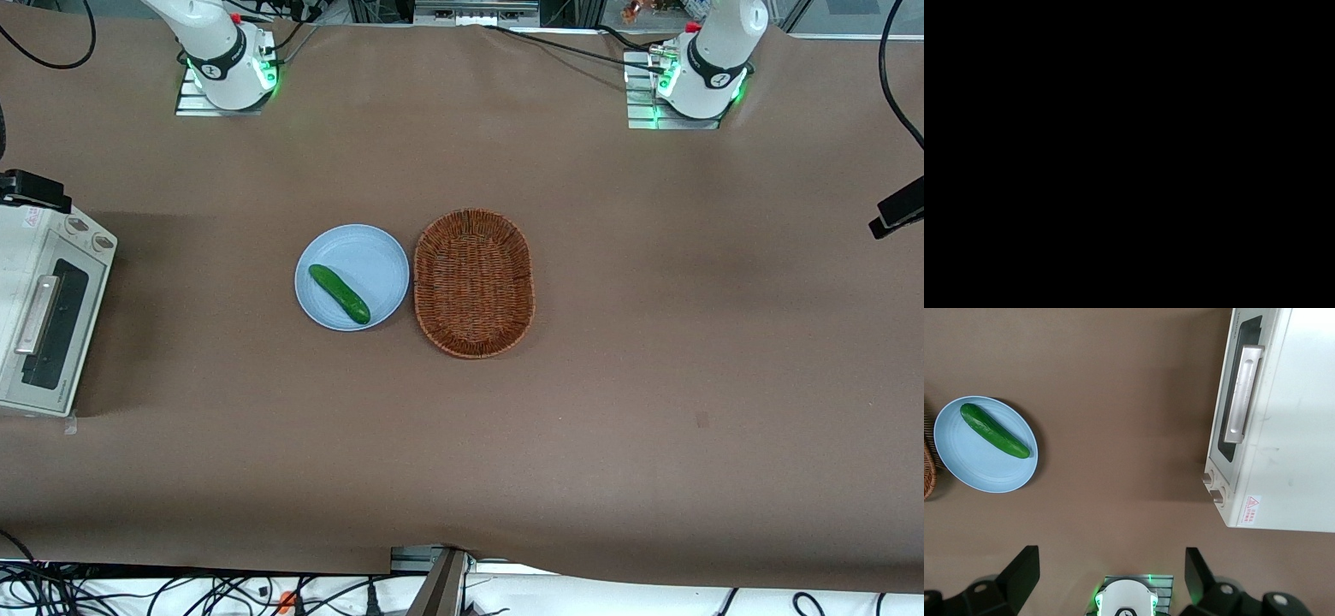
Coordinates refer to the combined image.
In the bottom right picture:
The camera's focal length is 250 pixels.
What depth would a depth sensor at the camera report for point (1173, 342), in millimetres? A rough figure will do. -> 486
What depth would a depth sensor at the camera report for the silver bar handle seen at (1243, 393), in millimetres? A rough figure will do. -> 340
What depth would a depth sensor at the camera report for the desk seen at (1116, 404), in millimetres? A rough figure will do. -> 532
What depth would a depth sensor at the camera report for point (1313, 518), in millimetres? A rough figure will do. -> 396
